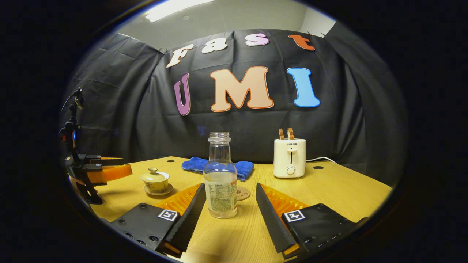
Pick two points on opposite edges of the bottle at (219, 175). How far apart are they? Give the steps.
Real size ≈ 5.5 cm
Edge pixels: (203, 175), (237, 175)
Size in pixels = 237 − 203 = 34 px
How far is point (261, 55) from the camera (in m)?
0.611
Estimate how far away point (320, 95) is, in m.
0.506
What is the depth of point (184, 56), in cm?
83.7
